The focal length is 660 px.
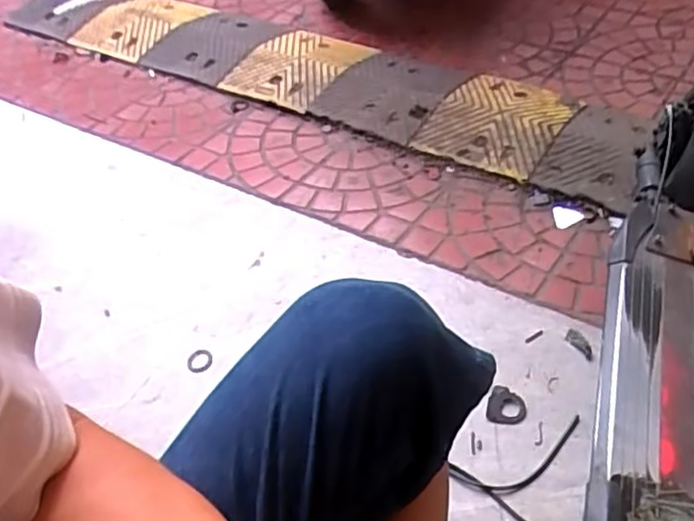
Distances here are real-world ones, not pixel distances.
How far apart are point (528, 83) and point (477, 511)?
94.9 centimetres

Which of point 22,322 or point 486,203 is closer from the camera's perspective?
point 22,322

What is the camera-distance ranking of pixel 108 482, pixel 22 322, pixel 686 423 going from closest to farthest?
pixel 108 482, pixel 22 322, pixel 686 423

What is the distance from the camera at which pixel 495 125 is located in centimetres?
124.4

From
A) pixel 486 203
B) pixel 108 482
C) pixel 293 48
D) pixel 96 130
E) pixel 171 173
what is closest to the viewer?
pixel 108 482

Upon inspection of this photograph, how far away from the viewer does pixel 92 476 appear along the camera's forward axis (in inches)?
13.16

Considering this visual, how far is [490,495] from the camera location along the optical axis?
0.771 metres

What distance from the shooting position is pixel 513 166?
1169 millimetres

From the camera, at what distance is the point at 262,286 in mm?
1063

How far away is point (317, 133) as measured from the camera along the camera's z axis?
1347mm

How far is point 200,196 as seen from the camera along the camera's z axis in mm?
1261

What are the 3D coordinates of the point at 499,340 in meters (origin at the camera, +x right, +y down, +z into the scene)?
(0.217, 0.113, 0.909)

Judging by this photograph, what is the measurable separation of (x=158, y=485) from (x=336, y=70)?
4.082ft

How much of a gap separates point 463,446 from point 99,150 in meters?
0.973

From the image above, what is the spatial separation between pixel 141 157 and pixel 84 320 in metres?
0.389

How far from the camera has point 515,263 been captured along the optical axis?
3.335 ft

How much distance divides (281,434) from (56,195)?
1.160 m

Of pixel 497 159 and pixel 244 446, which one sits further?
pixel 497 159

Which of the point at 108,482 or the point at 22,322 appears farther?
the point at 22,322

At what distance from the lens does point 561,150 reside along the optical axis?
3.855ft

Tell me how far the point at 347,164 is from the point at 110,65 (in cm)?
69.4

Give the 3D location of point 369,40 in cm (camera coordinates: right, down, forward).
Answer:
(5.8, -50.6, 157.6)

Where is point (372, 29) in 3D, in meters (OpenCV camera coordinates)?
(0.064, -0.533, 1.578)
